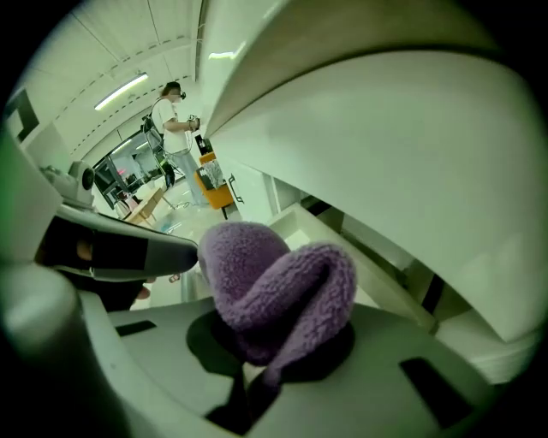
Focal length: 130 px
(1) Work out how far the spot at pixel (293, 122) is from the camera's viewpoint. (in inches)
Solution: roughly 3 inches
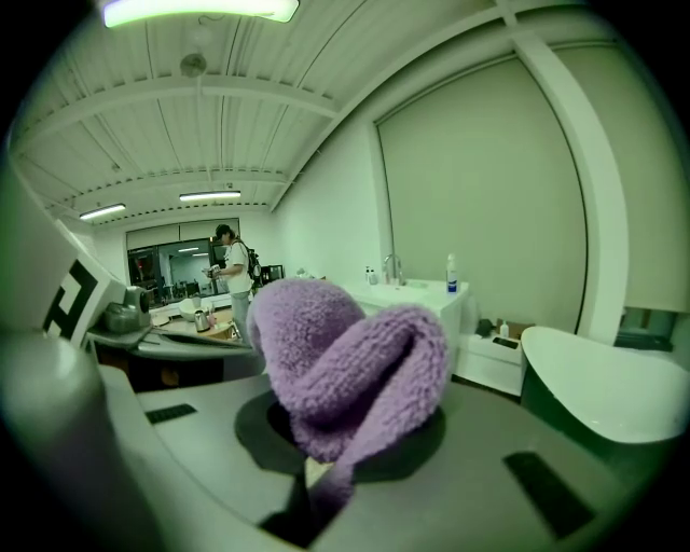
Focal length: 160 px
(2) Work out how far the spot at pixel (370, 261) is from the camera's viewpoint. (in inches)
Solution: roughly 64 inches
